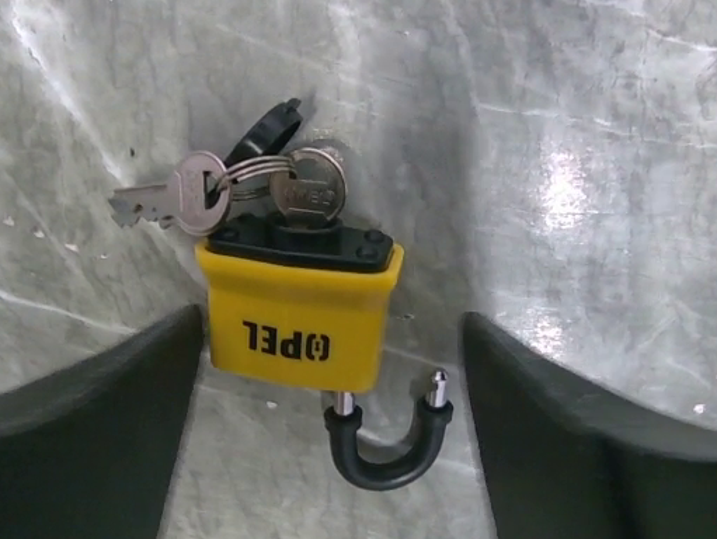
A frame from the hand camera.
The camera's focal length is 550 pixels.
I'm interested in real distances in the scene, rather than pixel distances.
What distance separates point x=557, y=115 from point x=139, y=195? 108 mm
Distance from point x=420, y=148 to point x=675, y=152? 66 mm
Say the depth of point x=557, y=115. 140 mm
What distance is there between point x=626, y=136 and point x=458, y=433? 96 mm
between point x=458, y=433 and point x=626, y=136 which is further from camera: point x=458, y=433
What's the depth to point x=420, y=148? 144 mm
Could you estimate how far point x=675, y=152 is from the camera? 140 mm
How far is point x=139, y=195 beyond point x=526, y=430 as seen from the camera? 42 mm
